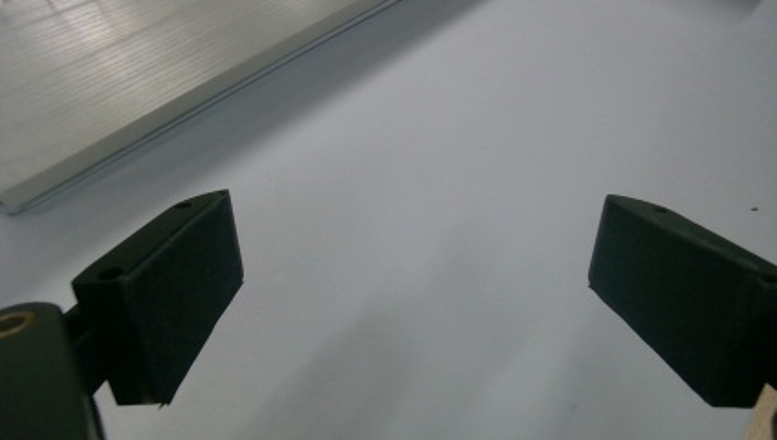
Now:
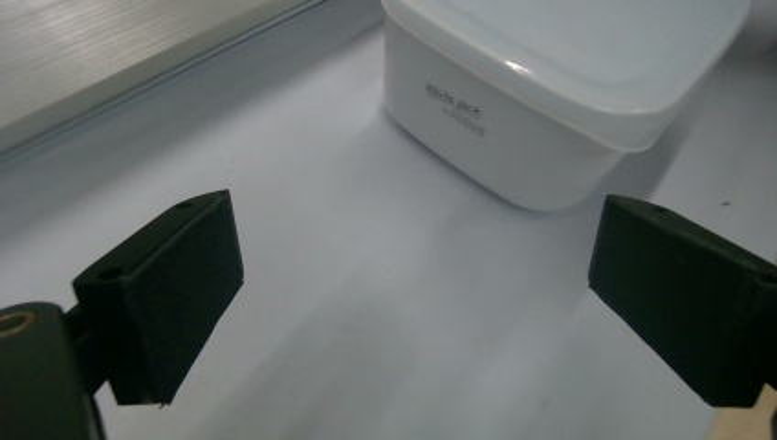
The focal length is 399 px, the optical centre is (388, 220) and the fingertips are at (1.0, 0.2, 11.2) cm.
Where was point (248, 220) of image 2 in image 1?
[283, 234]
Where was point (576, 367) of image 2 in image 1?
[596, 371]
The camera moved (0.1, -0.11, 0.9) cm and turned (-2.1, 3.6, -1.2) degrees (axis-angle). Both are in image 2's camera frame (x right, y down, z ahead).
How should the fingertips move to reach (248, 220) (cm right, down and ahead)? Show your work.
Same point in image 1: (283, 234)
Lens distortion: small
Without the rotation = (283, 234) rotated by (2.1, -3.6, 1.2) degrees = (256, 217)
Parallax in x = 256 − 248 = 8 px, too small to triangulate
Depth ≈ 15.8 cm
Right of the camera = (x − centre x) × depth ÷ focal length = (248 − 388) × 15.8 ÷ 399 = -5.5 cm
Down from the camera = (y − centre y) × depth ÷ focal length = (220 − 220) × 15.8 ÷ 399 = 0.0 cm
Offset = (right, down, depth) − fingertips = (-5.5, 0.0, 15.8) − (1.0, 0.2, 11.2) = (-6.5, -0.2, 4.6) cm
Between the fingers? no
